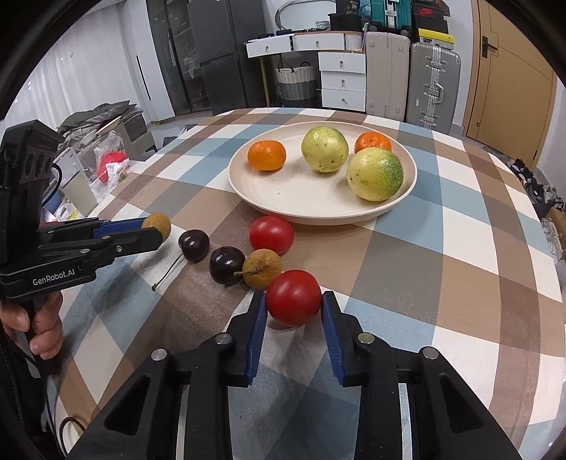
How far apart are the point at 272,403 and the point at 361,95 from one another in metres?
1.959

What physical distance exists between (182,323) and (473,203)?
347 millimetres

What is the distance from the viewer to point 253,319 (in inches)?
3.58

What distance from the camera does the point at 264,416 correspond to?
4.17 inches

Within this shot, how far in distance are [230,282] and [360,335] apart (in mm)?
113

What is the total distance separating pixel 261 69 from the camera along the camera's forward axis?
5.436 ft

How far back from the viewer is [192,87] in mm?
2021

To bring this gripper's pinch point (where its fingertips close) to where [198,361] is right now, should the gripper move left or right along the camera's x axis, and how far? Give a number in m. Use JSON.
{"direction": "left", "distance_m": 0.034}

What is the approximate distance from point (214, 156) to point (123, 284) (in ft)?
0.817

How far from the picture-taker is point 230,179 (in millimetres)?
215

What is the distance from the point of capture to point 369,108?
148.1 centimetres

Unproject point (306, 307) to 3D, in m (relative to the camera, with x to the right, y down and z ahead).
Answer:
(0.007, 0.033, 0.113)

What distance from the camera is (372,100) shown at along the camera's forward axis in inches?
55.57

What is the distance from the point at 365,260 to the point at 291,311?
8.9 centimetres

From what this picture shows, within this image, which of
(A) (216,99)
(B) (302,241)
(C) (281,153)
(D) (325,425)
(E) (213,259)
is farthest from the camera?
(A) (216,99)

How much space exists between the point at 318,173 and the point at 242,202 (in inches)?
3.80

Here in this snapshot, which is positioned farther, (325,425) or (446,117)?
(446,117)

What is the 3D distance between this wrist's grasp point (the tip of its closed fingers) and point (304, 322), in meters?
0.014

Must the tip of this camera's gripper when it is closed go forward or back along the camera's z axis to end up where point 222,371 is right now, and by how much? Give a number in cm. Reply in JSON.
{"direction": "back", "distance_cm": 6.6}

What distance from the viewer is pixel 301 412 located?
0.106m

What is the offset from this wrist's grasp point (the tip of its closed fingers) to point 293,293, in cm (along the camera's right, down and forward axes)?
(-0.1, -1.1, -1.7)

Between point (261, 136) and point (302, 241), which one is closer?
point (302, 241)

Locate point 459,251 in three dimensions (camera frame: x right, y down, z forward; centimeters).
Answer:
(16.2, 0.6, 16.7)

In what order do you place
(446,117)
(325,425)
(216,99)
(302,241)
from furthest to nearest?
(216,99) > (446,117) > (302,241) > (325,425)

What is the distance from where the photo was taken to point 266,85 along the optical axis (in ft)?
5.921

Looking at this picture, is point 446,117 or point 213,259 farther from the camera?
point 446,117

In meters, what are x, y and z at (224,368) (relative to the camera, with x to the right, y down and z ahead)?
(-0.025, 0.044, 0.065)
